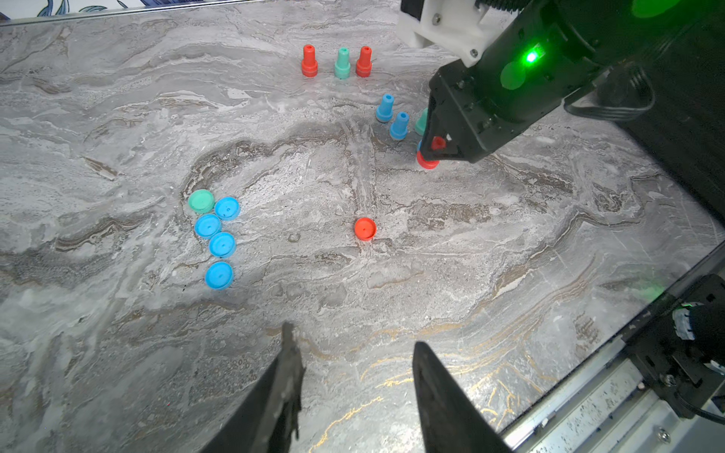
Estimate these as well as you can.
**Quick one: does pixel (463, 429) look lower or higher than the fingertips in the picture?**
Lower

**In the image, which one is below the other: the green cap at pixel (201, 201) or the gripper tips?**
The gripper tips

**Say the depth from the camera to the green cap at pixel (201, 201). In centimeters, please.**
Around 29.3 cm

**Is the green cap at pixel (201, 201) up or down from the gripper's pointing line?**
Down

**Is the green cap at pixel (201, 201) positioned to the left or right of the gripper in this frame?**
Left

